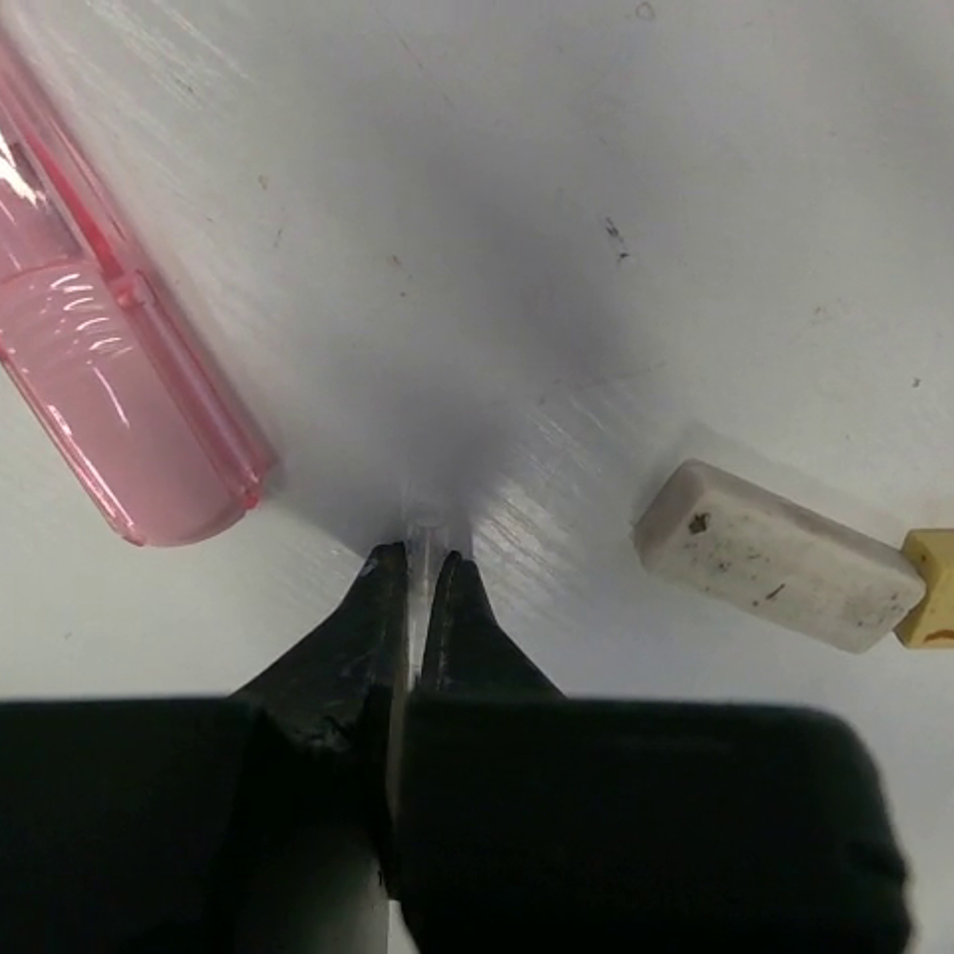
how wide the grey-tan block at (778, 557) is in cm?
2.2 cm.
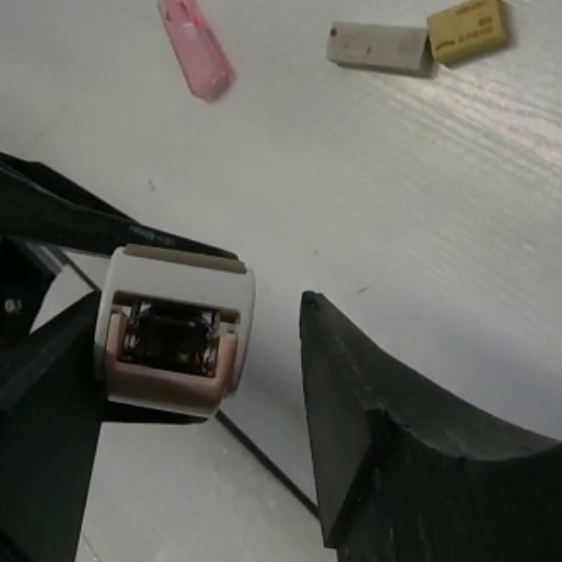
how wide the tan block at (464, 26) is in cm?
3.4 cm.
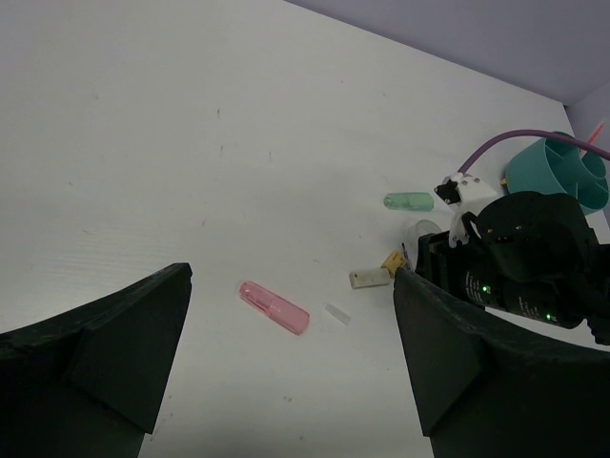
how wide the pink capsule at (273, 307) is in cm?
2.6 cm.
